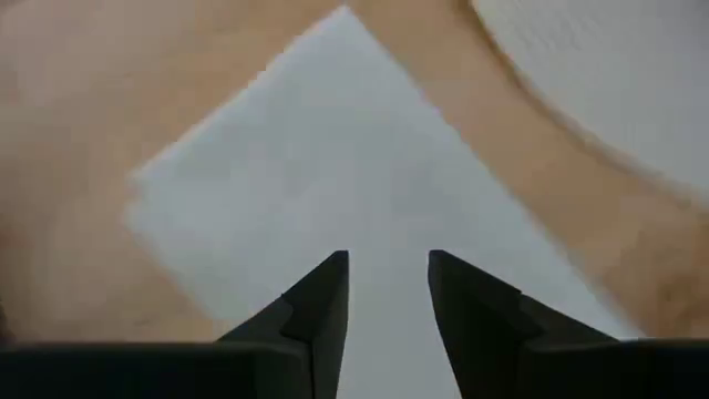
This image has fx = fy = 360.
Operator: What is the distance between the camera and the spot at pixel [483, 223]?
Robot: 153 mm
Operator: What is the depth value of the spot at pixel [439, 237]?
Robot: 152 mm
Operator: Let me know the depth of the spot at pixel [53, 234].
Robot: 145 mm
